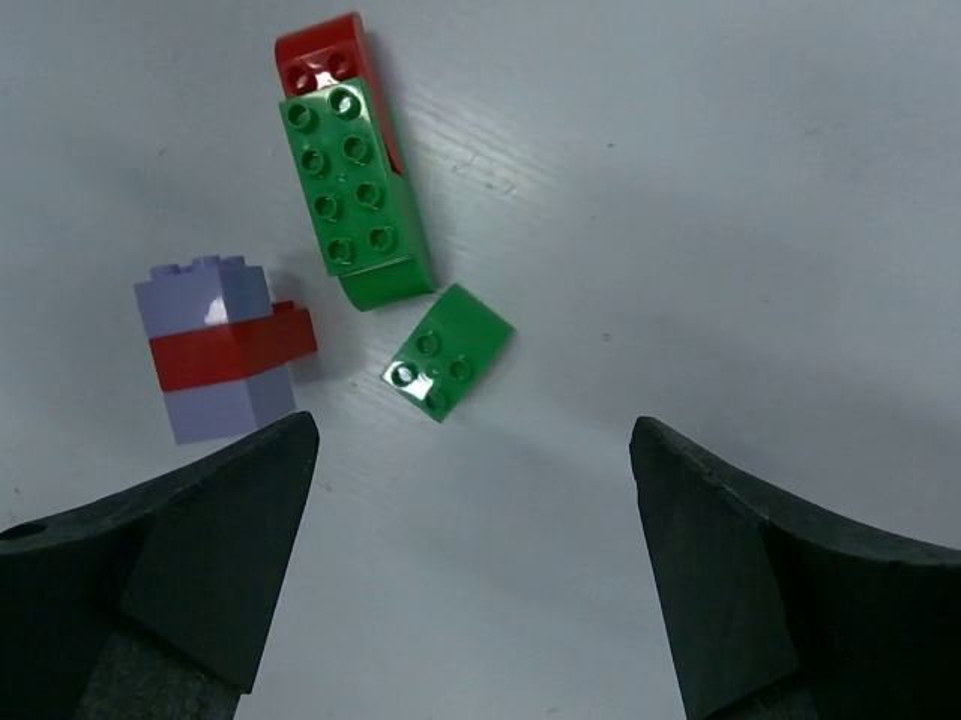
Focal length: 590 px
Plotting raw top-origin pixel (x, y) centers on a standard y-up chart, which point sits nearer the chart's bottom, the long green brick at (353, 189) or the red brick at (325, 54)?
The red brick
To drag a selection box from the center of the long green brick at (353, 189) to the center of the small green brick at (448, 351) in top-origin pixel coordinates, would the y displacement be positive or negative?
Positive
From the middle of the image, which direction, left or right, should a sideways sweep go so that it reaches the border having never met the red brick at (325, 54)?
Right
